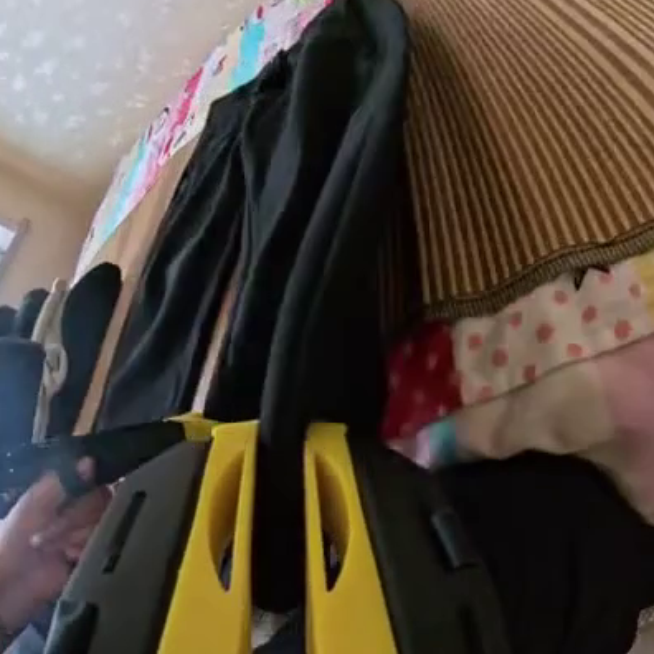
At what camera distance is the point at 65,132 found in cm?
167.7

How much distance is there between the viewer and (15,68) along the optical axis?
1.418m

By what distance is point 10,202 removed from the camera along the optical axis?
1.758 metres

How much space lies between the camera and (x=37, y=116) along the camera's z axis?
1.600 m

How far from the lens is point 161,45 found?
1.430 m

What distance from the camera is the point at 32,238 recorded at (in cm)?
178.2

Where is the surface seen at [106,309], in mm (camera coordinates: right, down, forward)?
(-404, -46, 803)

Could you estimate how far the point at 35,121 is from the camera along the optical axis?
63.58 inches

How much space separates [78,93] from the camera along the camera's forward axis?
1.546 metres

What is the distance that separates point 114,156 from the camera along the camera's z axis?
1787mm
